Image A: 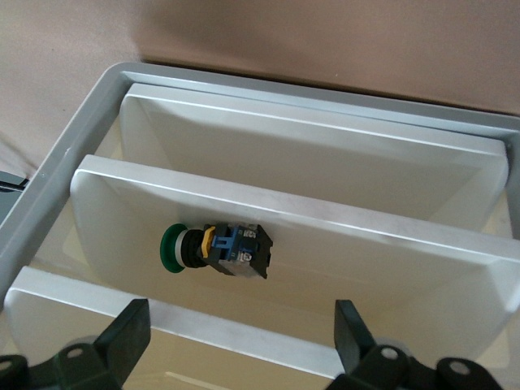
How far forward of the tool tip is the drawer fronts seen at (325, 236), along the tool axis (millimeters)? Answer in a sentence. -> That'd be 25 millimeters.
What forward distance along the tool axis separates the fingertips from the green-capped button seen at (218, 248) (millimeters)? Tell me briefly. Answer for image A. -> 54 millimeters or so.
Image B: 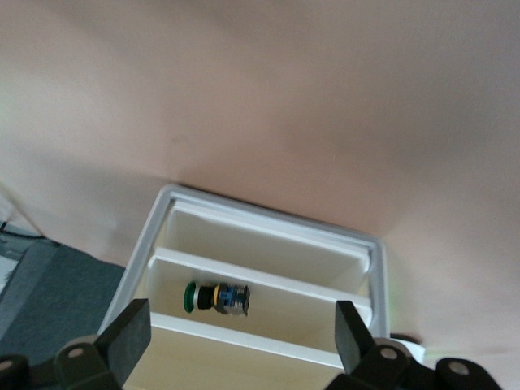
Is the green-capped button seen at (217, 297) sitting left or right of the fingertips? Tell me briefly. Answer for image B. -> Left, that's it.
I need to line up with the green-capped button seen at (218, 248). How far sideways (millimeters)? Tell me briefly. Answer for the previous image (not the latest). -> Something like 20 millimeters to the left.
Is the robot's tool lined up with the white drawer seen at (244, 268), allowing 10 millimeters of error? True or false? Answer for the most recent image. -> False.
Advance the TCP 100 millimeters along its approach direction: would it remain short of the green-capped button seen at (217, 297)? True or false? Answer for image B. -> True.
